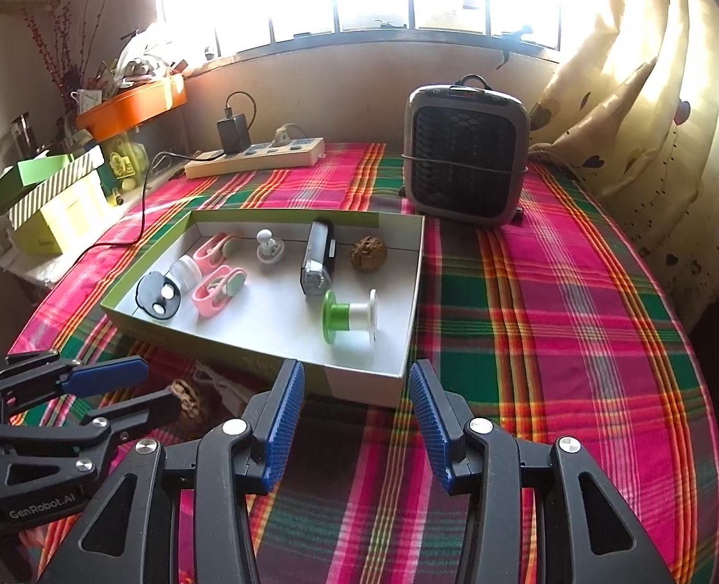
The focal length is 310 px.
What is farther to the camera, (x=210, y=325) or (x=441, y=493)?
(x=210, y=325)

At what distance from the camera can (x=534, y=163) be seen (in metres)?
0.439

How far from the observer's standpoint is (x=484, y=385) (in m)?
0.167

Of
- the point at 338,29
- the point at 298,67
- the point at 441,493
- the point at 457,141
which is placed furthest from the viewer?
the point at 298,67

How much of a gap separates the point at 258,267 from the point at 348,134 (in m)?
0.410

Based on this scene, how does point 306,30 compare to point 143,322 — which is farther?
point 306,30

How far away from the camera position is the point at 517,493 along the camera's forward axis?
5.1 centimetres

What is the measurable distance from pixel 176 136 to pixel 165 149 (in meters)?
0.044

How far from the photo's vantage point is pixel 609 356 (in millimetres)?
166

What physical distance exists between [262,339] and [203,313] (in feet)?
0.187

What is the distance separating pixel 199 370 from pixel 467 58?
0.581m

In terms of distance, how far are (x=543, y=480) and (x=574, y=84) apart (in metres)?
0.542

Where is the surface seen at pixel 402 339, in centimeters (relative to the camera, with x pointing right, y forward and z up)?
(2.7, 19.3, -3.0)

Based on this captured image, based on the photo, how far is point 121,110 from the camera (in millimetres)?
376

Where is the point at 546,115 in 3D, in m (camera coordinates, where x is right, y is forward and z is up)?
(0.306, 0.372, 0.287)

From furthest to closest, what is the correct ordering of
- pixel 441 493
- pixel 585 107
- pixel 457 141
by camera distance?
pixel 585 107 > pixel 457 141 > pixel 441 493

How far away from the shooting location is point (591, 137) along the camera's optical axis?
0.333 meters

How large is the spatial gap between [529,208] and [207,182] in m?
0.484

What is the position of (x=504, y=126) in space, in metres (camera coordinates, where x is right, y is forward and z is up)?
(0.121, 0.208, 0.137)

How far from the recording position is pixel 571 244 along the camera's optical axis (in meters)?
0.265

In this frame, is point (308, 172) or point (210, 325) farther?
point (308, 172)

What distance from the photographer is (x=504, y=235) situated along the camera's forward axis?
27.6 centimetres

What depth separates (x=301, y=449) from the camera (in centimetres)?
14.7
